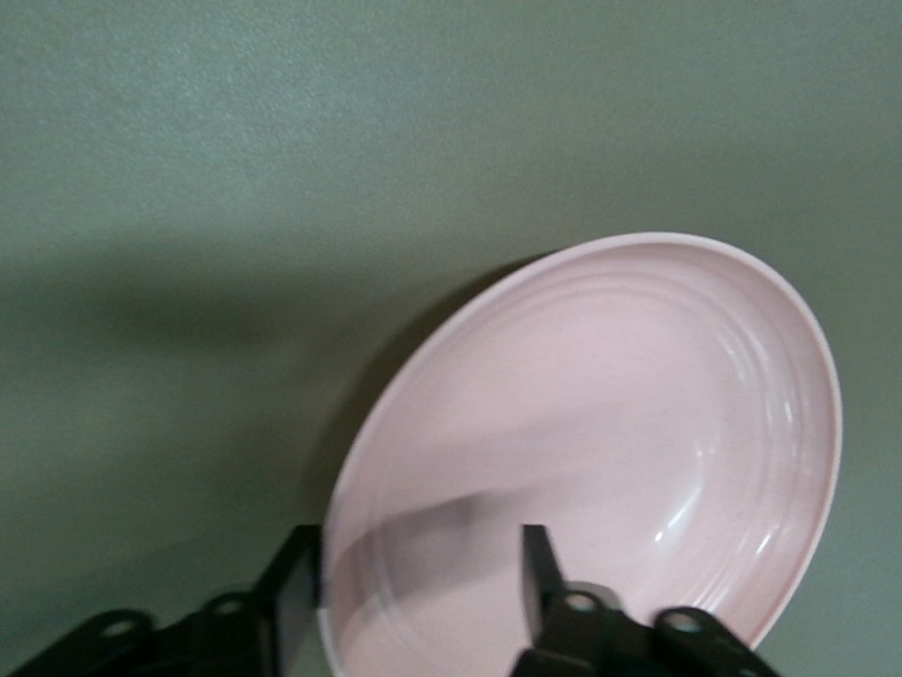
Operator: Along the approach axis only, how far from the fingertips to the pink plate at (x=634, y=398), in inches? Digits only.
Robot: 0.8
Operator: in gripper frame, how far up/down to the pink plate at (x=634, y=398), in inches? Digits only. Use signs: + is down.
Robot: -1.7
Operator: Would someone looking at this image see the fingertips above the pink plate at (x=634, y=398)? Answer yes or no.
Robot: no
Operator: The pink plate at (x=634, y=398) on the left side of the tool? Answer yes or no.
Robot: no
